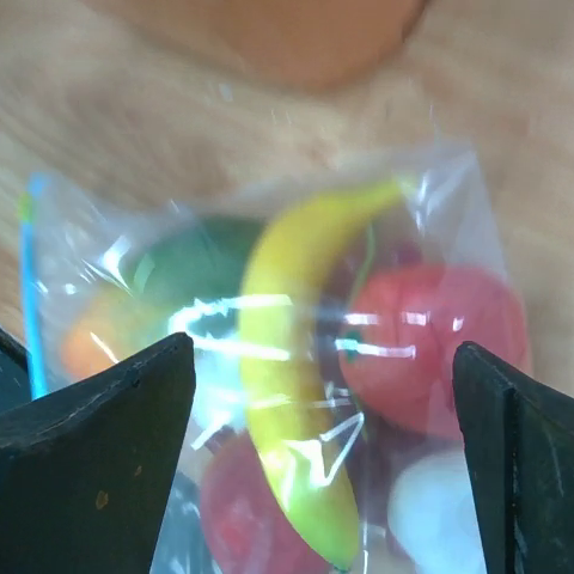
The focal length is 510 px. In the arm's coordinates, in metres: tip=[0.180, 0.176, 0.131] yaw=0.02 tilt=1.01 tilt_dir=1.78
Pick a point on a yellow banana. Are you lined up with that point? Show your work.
Yellow banana: pixel (289, 455)
Spot straight below the gripper: (402, 342)
Error right in the picture ≈ -0.029 m
Error up in the picture ≈ -0.041 m
Picture right, in the arm's axes = (cos(yaw), sin(yaw)) = (cos(0.02), sin(0.02)) = (1.000, 0.020)
Picture up, in the arm's axes = (-sin(yaw), cos(yaw)) = (-0.020, 1.000)
Move = error right × picture right + error up × picture up = -0.029 × (1.000, 0.020) + (-0.041) × (-0.020, 1.000) = (-0.028, -0.042) m
Goal = tip + move = (0.180, 0.176) + (-0.028, -0.042) = (0.152, 0.134) m
Distance to move = √((-0.028)² + (-0.042)²) = 0.050 m
Lined up (within 0.02 m)? 0.050 ≥ 0.02, so no
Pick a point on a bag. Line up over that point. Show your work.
Bag: pixel (321, 475)
Spot straight below the gripper: (402, 342)
Error right in the picture ≈ -0.017 m
Error up in the picture ≈ -0.049 m
Picture right, in the arm's axes = (cos(yaw), sin(yaw)) = (cos(0.02), sin(0.02)) = (1.000, 0.020)
Picture up, in the arm's axes = (-sin(yaw), cos(yaw)) = (-0.020, 1.000)
Move = error right × picture right + error up × picture up = -0.017 × (1.000, 0.020) + (-0.049) × (-0.020, 1.000) = (-0.016, -0.049) m
Goal = tip + move = (0.180, 0.176) + (-0.016, -0.049) = (0.164, 0.127) m
Distance to move = √((-0.016)² + (-0.049)²) = 0.052 m
Lined up before moving (within 0.02 m)? 0.052 ≥ 0.02, so no
